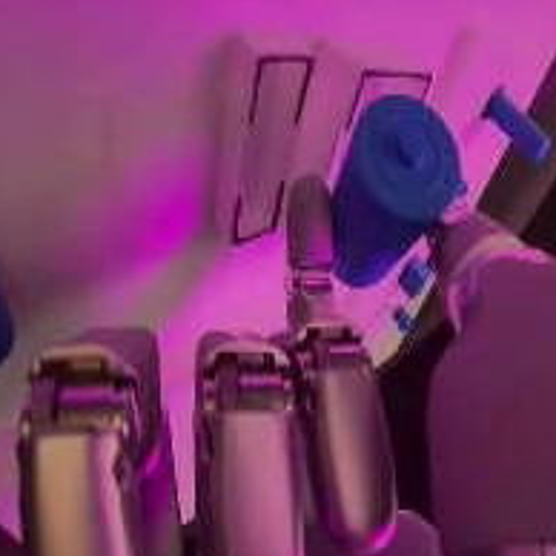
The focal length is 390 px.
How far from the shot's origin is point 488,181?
31.2cm

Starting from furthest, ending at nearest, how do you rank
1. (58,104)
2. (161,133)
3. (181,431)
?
(181,431) > (161,133) > (58,104)

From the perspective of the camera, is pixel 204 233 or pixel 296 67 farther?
pixel 204 233

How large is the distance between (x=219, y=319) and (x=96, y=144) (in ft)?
0.311

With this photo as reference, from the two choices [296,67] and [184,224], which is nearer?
[296,67]

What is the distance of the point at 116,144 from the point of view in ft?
0.332

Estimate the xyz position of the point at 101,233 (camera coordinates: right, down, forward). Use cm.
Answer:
(-5.4, -1.1, 11.4)

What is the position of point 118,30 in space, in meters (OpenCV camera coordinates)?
(-0.040, -0.046, 0.084)

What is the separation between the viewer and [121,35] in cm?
8.5

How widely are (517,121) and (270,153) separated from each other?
0.157m

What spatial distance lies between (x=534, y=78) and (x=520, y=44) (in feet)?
0.202

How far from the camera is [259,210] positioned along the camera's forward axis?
0.135 m

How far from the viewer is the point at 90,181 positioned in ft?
0.336

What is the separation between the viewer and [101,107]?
0.304 ft

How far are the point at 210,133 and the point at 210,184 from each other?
0.016 meters

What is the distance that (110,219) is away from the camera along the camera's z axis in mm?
113

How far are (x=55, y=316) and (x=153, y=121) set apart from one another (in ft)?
0.195

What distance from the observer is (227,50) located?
4.09 inches

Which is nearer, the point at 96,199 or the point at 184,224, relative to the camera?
the point at 96,199

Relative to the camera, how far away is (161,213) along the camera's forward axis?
0.409 ft

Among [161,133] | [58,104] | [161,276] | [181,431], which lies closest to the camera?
[58,104]

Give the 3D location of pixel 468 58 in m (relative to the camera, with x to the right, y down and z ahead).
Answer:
(0.094, -0.094, 0.170)
